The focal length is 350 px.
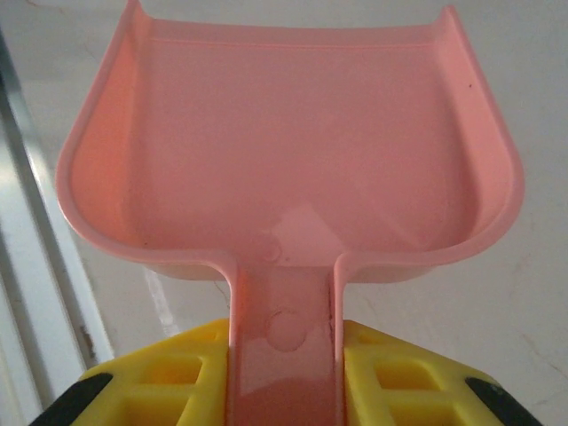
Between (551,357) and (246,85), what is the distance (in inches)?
8.59

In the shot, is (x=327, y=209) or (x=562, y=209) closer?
(x=327, y=209)

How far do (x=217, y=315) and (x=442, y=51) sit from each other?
175mm

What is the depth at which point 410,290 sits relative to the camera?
7.81 inches

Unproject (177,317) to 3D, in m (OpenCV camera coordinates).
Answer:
(-0.059, 0.059, 0.198)

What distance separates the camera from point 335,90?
0.489ft

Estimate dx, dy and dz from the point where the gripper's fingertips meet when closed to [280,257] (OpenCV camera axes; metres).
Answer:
(-0.002, -0.018, 0.027)

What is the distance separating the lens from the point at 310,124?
0.465ft

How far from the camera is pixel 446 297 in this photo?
0.649 feet

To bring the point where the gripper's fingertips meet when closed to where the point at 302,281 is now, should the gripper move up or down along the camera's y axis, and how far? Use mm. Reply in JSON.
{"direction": "up", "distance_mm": 17}

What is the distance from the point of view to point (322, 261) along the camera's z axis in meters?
0.120

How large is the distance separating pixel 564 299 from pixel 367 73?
0.172 m

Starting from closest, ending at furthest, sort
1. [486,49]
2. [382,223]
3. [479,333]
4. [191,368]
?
[191,368] < [382,223] < [479,333] < [486,49]

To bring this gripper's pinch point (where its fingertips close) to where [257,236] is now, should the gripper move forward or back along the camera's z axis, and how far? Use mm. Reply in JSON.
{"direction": "forward", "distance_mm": 30}

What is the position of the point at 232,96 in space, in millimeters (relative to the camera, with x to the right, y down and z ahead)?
(-21, -49, 145)

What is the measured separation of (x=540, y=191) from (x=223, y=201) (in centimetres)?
19.3

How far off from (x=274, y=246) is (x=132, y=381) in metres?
0.064

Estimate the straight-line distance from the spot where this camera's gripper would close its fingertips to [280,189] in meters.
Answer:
0.056

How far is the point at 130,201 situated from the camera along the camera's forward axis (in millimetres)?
124

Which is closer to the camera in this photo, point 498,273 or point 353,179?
point 353,179

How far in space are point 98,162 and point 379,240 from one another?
0.323 feet

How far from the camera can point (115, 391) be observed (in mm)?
63

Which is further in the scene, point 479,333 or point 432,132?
point 479,333

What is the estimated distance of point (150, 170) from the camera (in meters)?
0.129

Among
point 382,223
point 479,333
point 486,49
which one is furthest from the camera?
point 486,49

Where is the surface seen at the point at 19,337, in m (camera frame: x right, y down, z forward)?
(-0.150, 0.071, 0.196)

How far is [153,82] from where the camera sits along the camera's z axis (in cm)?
14.4
